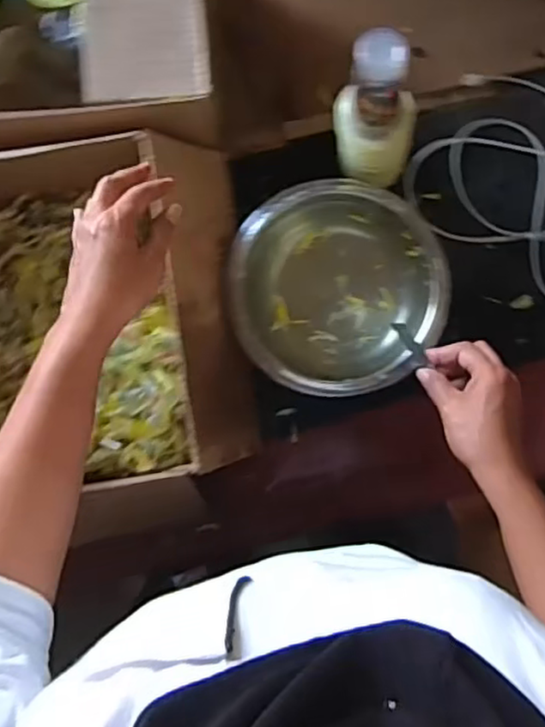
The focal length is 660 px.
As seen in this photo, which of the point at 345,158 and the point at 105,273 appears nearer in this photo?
the point at 105,273

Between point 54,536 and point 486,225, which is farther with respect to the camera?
point 486,225

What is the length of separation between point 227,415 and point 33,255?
11.40 inches

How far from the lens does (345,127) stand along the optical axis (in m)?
0.640

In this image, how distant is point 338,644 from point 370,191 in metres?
0.515

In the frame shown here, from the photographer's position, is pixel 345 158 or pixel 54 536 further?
pixel 345 158

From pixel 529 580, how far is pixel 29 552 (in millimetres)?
347

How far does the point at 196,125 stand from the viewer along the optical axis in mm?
698

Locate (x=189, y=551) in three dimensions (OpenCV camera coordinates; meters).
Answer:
(-0.086, 0.200, 0.770)

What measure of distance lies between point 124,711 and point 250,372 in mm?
456

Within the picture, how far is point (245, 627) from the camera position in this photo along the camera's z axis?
31.0cm

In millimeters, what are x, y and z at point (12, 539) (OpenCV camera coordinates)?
(-153, 102, 434)

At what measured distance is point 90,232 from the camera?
49.4 centimetres

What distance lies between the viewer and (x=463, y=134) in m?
0.743

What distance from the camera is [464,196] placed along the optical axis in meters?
0.735

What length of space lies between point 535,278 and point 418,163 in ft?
0.631

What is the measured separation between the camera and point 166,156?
2.080ft

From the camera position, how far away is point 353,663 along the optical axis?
0.270m

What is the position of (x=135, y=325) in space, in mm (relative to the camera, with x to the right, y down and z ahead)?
(-139, -45, 708)

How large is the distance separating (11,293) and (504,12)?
26.10 inches

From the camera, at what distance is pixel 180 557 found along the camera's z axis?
2.533ft
